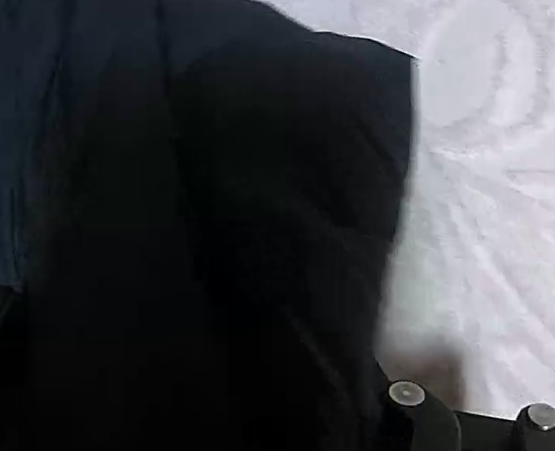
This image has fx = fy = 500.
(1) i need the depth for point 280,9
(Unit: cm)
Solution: I'd estimate 18cm.
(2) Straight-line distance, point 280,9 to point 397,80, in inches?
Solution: They're about 2in apart.
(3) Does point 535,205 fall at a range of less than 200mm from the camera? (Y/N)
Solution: Y.
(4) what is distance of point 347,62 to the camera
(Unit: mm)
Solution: 150mm from the camera.
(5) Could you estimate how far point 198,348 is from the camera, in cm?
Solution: About 11cm from the camera.
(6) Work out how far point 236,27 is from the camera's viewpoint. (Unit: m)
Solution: Around 0.16m.
